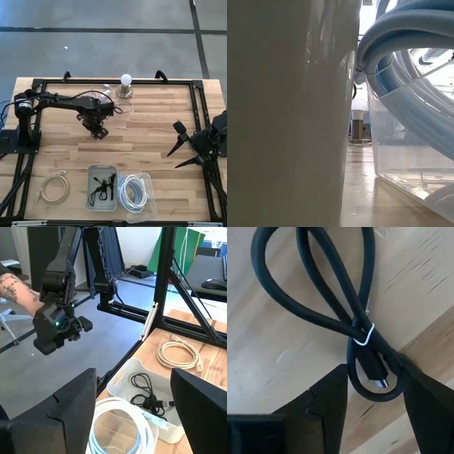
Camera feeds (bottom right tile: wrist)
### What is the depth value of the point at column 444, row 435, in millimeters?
62 millimeters

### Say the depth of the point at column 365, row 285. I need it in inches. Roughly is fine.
4 inches

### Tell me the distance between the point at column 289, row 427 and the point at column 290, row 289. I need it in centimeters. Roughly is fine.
8 centimeters

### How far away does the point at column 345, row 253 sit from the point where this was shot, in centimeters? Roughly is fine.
9 centimeters

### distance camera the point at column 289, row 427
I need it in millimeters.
36 millimeters

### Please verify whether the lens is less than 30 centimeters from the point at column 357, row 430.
Yes

